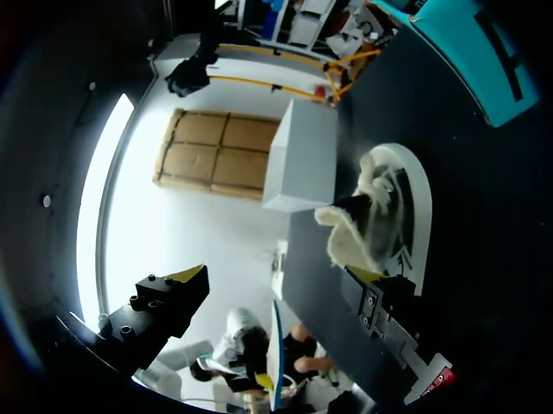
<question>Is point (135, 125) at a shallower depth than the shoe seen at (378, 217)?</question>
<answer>no</answer>
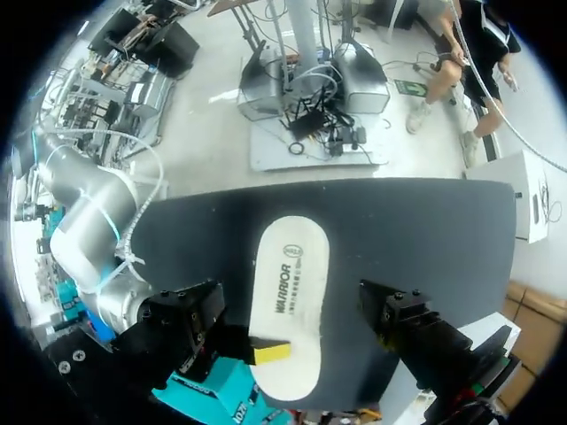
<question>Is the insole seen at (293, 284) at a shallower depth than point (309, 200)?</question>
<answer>yes</answer>
